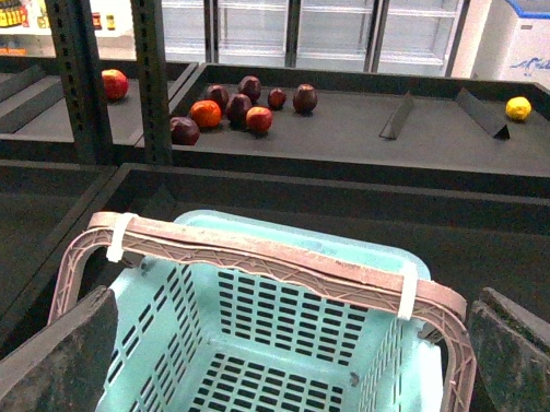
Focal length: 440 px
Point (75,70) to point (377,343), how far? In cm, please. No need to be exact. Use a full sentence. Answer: Measured point to point, point (75,70) and point (377,343) are 70 cm apart.
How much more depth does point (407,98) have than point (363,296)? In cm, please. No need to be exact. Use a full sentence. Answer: The extra depth of point (407,98) over point (363,296) is 119 cm.
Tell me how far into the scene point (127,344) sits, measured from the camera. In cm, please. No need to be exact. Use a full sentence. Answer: In camera coordinates, point (127,344) has a depth of 38 cm.
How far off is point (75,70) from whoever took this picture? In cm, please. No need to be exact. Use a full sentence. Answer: The scene depth at point (75,70) is 79 cm.
